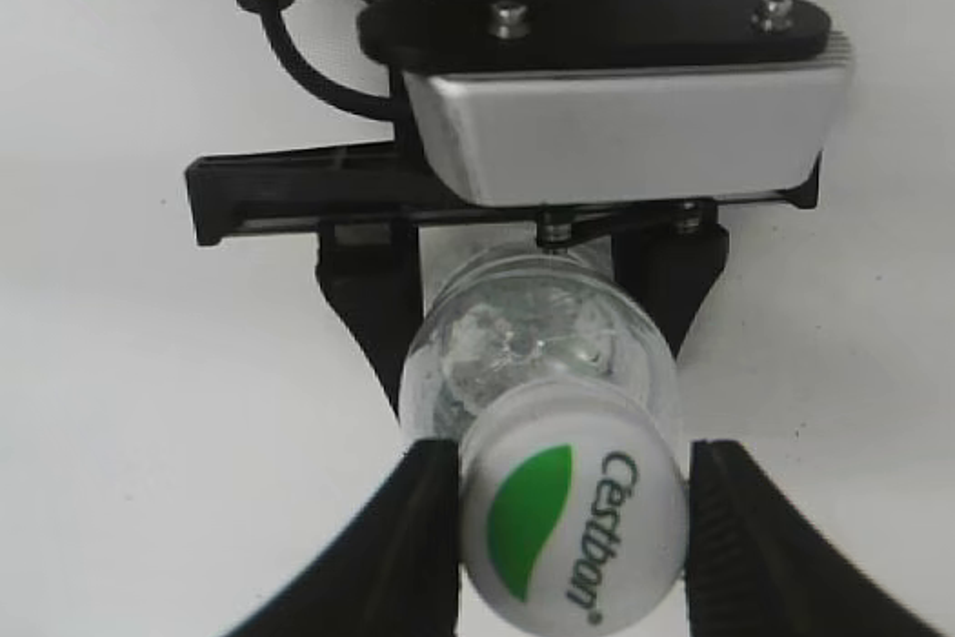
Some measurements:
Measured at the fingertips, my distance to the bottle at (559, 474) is 0.5in.
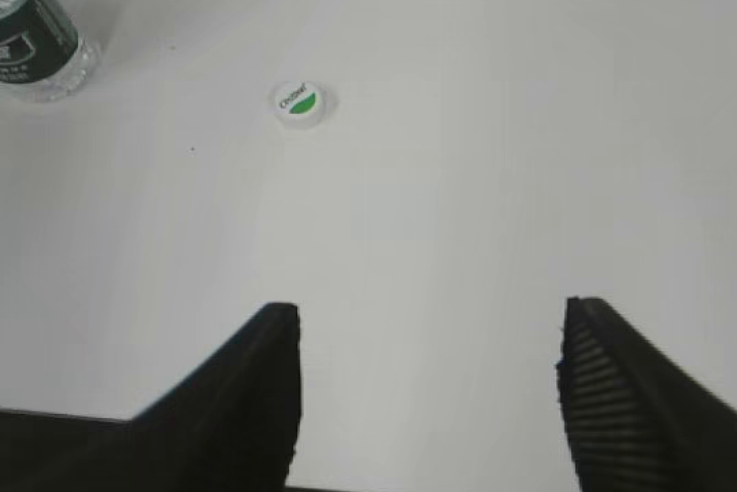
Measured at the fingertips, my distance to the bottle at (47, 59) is 14.8in.
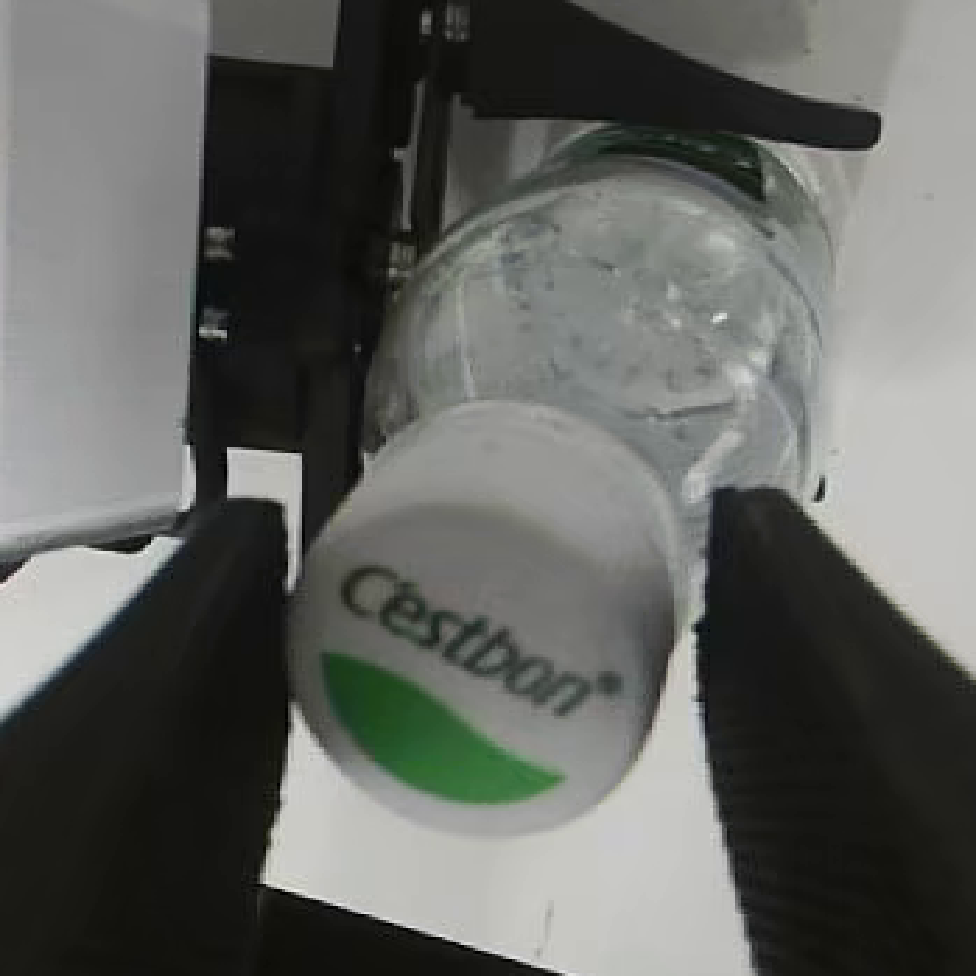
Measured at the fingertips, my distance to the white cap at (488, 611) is 0.7in.
